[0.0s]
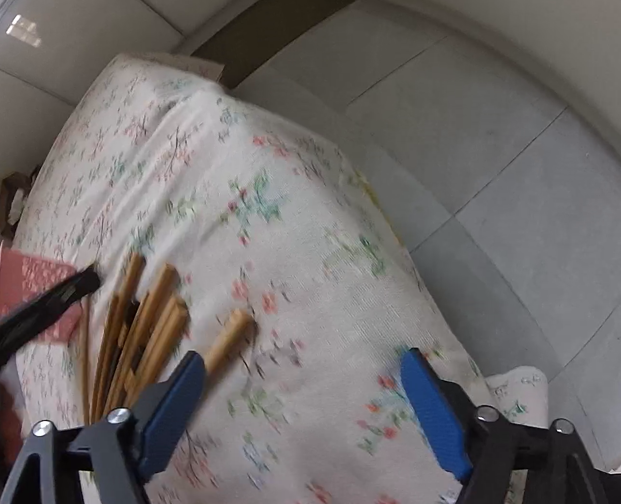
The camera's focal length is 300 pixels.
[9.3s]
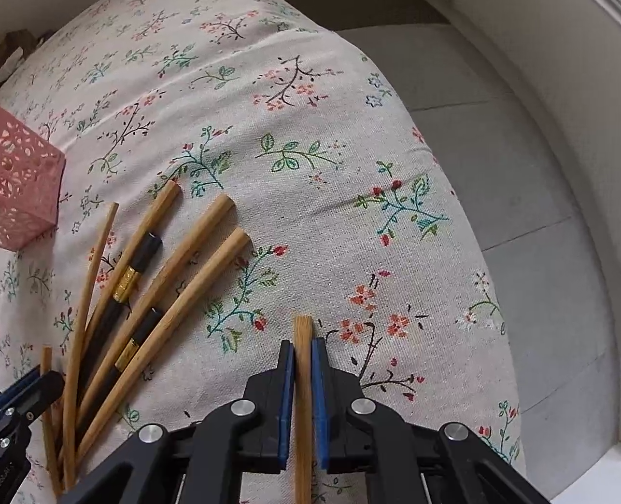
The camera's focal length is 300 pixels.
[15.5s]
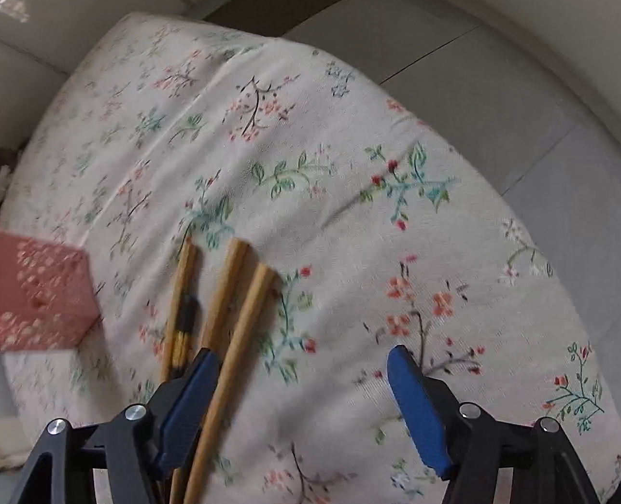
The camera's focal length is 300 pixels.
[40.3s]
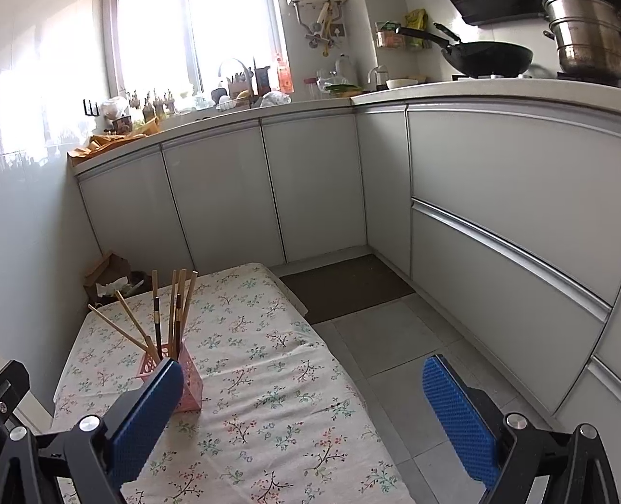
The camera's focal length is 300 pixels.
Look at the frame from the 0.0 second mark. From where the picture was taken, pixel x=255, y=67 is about 67.5 cm away.
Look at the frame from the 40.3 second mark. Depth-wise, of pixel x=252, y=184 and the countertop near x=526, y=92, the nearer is the countertop near x=526, y=92.
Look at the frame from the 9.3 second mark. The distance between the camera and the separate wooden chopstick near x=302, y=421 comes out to 10.8 cm.
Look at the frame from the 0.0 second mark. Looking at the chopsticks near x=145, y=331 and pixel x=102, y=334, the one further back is pixel x=102, y=334.
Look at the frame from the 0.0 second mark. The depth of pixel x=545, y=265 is 33.5 cm.
